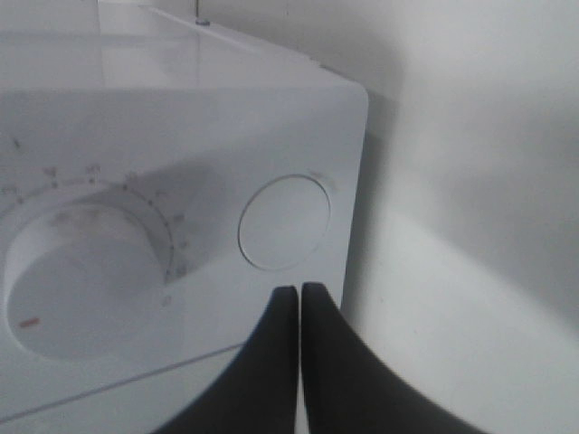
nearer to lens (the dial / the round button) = The dial
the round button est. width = 0.036 m
